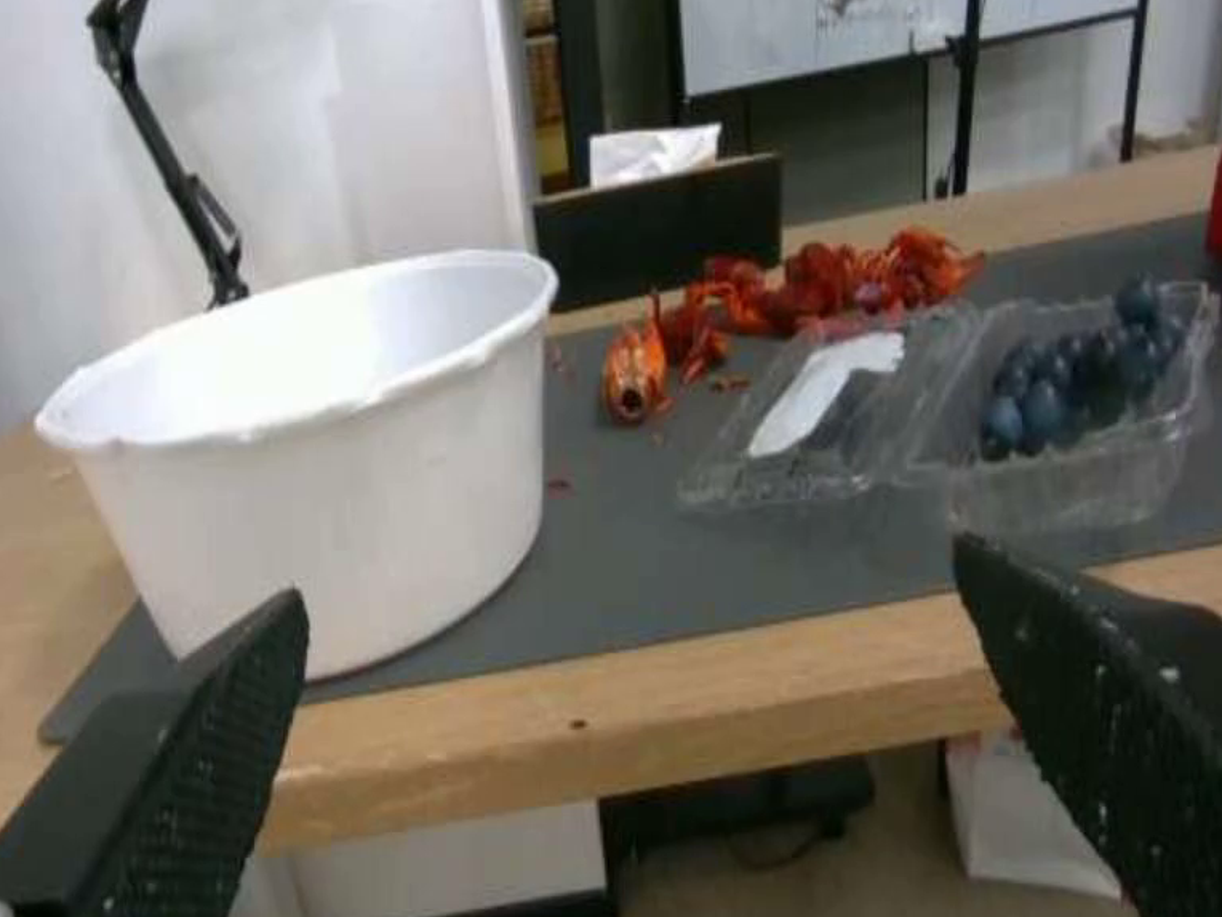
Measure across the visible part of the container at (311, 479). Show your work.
Physical size ≈ 17.5 cm
Opposite edges: (117, 546), (541, 401)
Apparent size = sqrt((541 - 117)^2 + (546 - 401)^2) = 448 px
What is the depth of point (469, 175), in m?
0.804
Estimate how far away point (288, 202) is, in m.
0.823
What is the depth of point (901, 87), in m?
2.631
